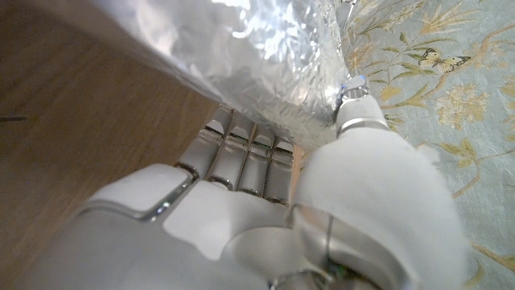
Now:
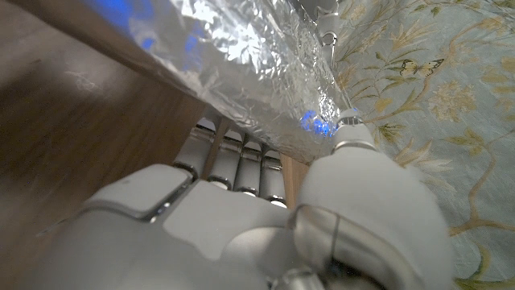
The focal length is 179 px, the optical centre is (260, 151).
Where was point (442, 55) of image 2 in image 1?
[470, 52]
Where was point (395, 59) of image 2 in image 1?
[419, 45]
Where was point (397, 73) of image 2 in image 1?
[416, 62]
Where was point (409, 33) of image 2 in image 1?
[445, 18]
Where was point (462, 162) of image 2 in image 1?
[447, 171]
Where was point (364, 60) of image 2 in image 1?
[386, 39]
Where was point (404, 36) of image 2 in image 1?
[437, 20]
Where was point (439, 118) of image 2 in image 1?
[441, 122]
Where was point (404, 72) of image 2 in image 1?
[423, 63]
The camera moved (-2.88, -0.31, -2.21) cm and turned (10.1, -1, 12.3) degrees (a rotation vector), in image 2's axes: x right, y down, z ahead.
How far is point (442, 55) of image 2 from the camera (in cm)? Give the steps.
In image 1: (470, 52)
Lens distortion: small, but non-square pixels can throw off triangulation
Depth ≈ 43.3 cm
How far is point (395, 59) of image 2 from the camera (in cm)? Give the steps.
In image 1: (419, 45)
Lens distortion: small, but non-square pixels can throw off triangulation
Depth ≈ 51.4 cm
